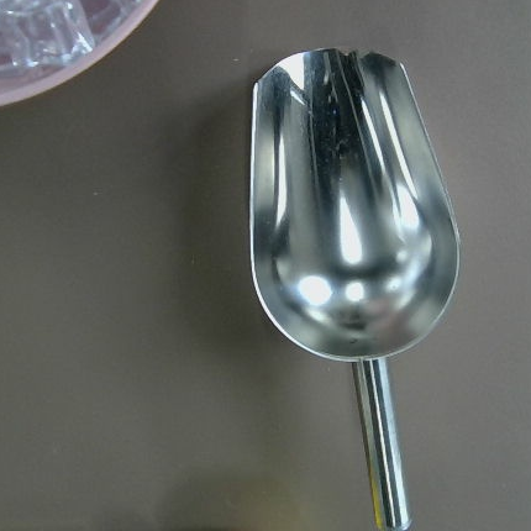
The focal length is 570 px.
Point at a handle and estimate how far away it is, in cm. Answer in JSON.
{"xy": [371, 373], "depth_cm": 27.5}
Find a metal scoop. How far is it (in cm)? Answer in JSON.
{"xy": [355, 231], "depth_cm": 28.0}
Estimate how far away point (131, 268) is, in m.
0.30
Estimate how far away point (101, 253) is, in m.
0.30
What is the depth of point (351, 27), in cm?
27.5
